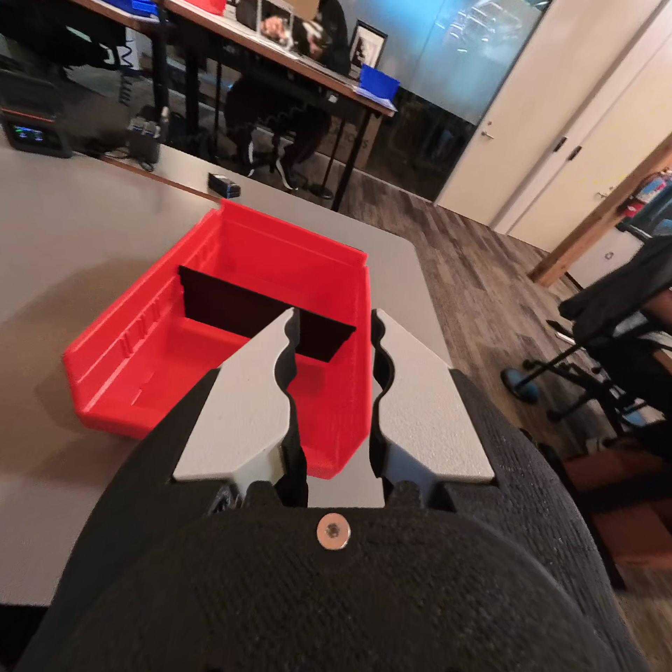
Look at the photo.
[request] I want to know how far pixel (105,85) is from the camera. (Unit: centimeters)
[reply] 226
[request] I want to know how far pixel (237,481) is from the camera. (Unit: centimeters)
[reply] 6
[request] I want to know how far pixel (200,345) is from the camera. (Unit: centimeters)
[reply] 33
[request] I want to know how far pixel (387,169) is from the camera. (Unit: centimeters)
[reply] 369
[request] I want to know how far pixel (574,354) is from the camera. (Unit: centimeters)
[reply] 232
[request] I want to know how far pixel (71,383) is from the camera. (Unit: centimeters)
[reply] 19
